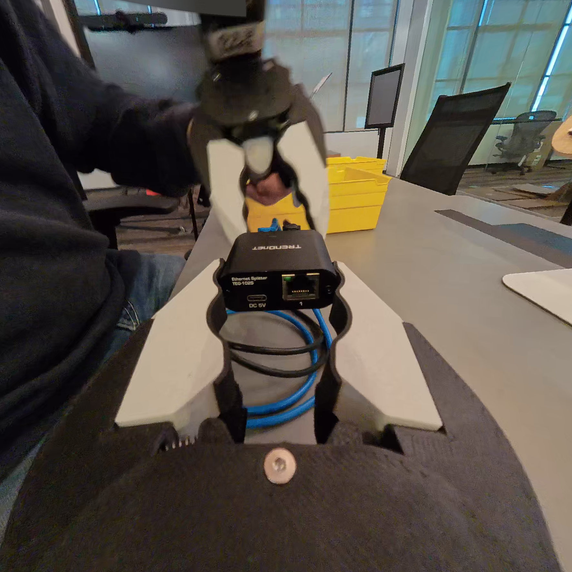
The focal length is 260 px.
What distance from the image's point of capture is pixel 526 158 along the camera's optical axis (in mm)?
4655

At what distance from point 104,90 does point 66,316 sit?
0.292 m

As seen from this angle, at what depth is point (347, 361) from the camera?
7.7 cm

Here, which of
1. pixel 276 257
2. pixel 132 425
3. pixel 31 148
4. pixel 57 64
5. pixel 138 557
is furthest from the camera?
pixel 57 64

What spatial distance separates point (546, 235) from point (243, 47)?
61.8cm

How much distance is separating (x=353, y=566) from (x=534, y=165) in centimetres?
671.1

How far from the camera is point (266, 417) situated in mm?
194

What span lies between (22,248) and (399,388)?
27.6cm

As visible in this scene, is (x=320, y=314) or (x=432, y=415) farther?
(x=320, y=314)

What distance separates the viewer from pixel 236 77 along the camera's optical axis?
0.198m

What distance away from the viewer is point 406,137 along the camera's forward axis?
474.6 centimetres

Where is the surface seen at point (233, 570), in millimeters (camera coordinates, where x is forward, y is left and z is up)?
(38, 8, -42)

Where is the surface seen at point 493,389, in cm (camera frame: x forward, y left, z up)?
(21.9, -17.1, -8.6)

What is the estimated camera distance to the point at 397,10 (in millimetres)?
4032

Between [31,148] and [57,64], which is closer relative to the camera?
[31,148]

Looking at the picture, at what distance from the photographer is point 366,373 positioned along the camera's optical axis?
7.3 centimetres

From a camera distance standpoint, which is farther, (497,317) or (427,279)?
(427,279)

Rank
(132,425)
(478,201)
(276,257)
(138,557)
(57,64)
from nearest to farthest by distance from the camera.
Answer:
(138,557) → (132,425) → (276,257) → (57,64) → (478,201)

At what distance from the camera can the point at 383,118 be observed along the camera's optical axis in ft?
5.544

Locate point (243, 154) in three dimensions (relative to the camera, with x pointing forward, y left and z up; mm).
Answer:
(195, 32, 98)

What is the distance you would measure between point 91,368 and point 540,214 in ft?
12.568

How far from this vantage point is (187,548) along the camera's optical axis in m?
0.039

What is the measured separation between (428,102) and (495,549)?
236.53 inches
